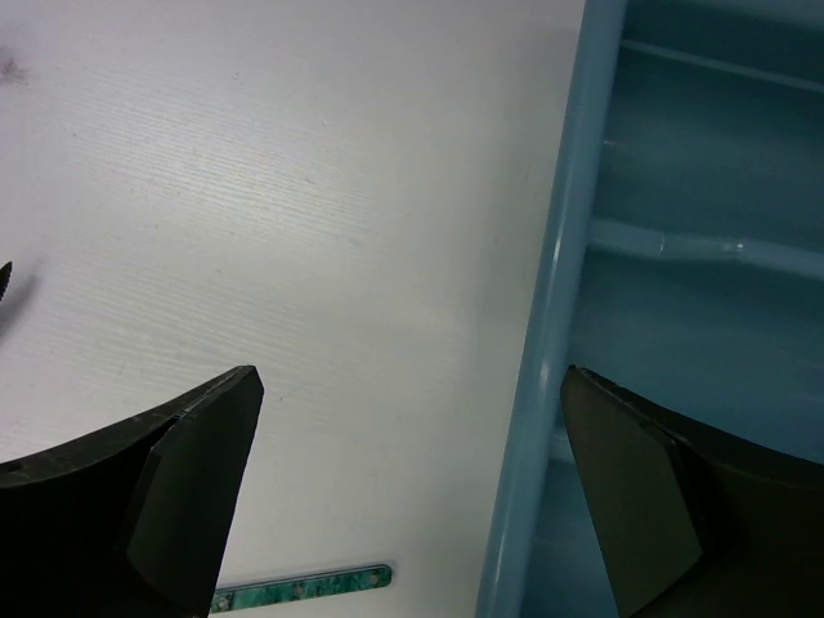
Input: How far away along the pointing direction is the teal tray at column 547, row 322 from the gripper fingertips?
[a] 0.07m
[b] 0.04m
Output: [a]
Input: Distance between end-effector fingertips and the mottled handle at column 304, row 589?
[a] 0.23m
[b] 0.12m
Output: [a]
Input: Should the end effector go left or right so it's aligned with the teal tray at column 547, row 322?
[a] right
[b] left
Output: [a]
